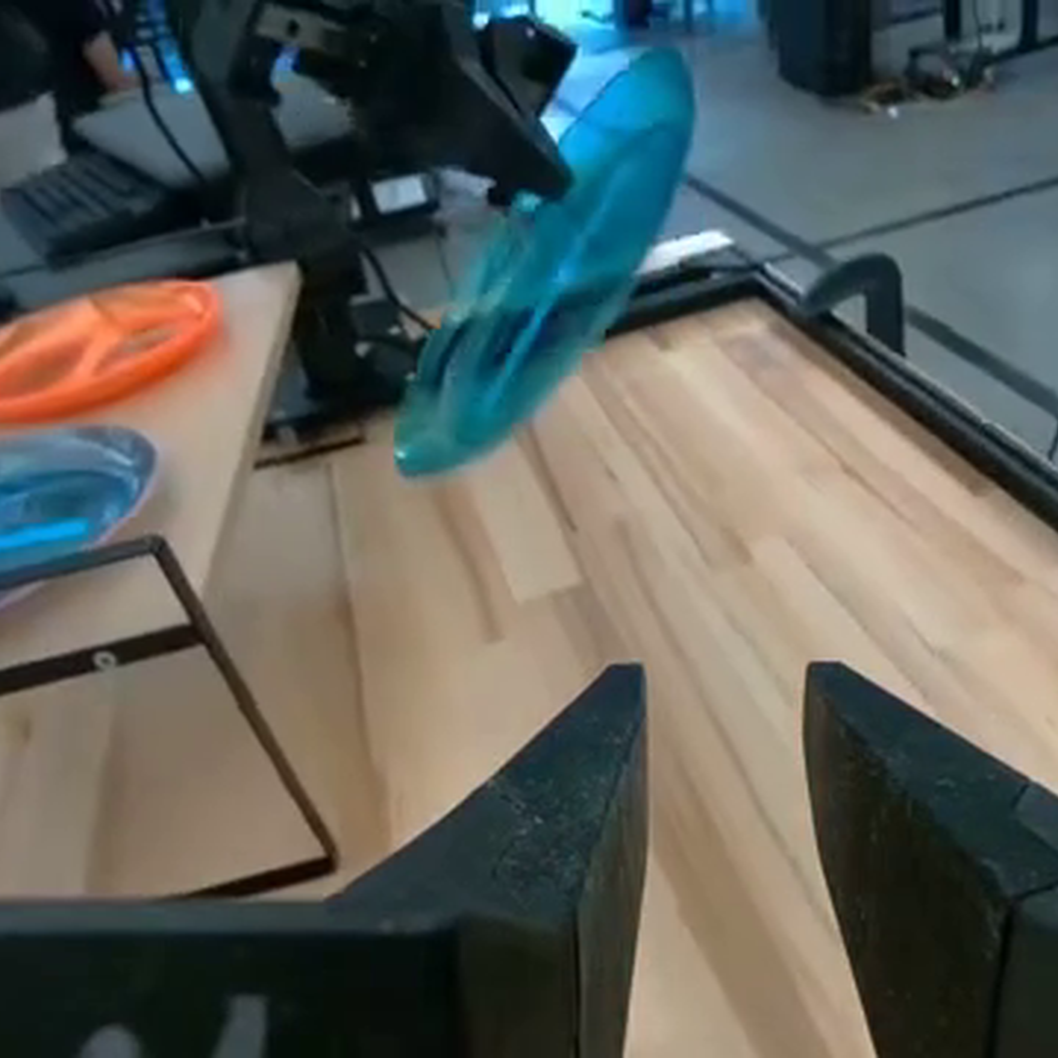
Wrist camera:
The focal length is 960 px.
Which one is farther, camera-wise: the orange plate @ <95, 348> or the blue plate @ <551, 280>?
the orange plate
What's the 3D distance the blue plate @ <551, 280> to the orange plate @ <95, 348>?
~35.3 cm
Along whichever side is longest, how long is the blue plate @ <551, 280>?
~16.6 cm
